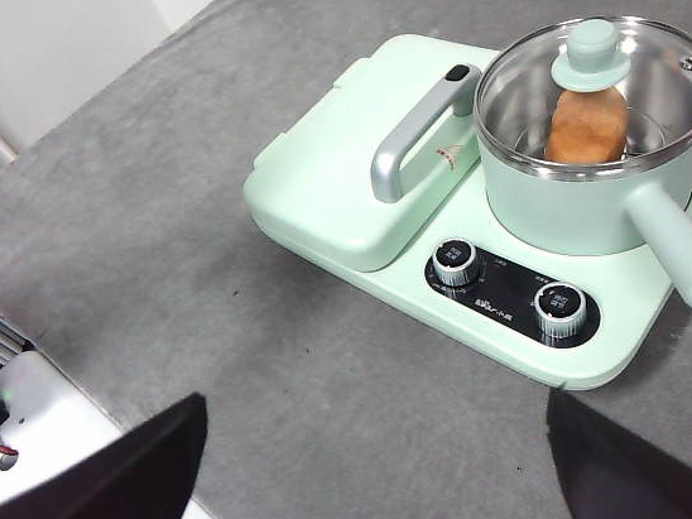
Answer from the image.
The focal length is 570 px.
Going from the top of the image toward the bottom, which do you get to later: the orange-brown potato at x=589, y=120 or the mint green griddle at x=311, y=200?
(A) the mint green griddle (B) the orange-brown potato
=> A
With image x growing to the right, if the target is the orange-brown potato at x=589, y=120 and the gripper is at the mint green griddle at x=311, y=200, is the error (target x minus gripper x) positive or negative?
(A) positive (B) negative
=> A
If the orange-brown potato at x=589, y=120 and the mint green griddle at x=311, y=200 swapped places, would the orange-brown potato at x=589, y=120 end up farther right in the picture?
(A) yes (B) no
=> B
